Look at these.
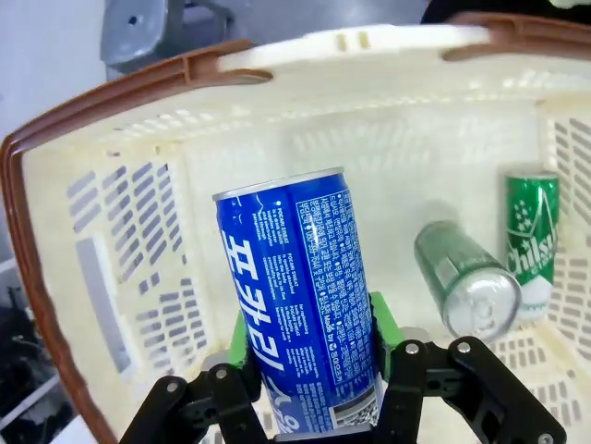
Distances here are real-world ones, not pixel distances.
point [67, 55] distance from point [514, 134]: 1.729 meters.
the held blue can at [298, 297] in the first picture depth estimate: 0.114 meters.
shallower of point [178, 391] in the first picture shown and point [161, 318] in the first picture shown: Point [178, 391] in the first picture shown.
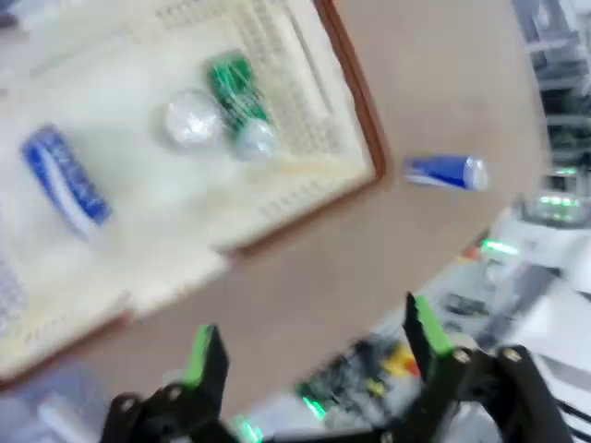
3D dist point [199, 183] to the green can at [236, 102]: 0.112 meters.
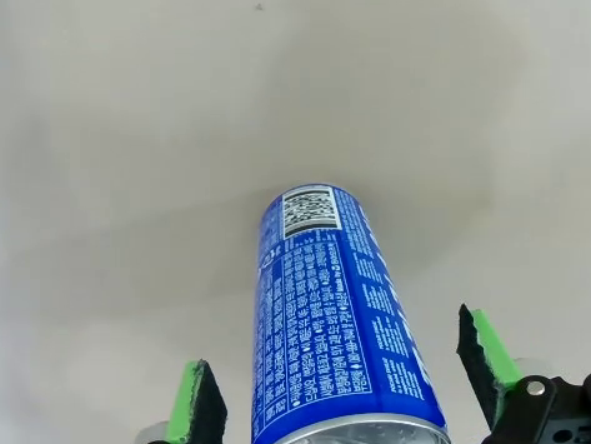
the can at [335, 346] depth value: 0.114 meters.
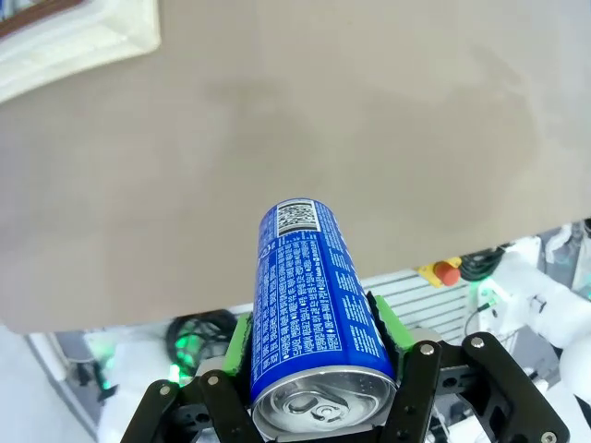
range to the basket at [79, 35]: 0.291 meters.
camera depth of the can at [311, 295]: 0.132 meters.
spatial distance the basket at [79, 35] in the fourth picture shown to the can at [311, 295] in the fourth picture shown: 0.401 meters.
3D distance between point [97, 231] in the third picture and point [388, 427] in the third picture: 0.173 meters.
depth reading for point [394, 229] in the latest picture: 0.457 meters.
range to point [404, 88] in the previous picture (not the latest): 0.186 meters.
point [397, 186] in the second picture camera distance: 0.552 meters.
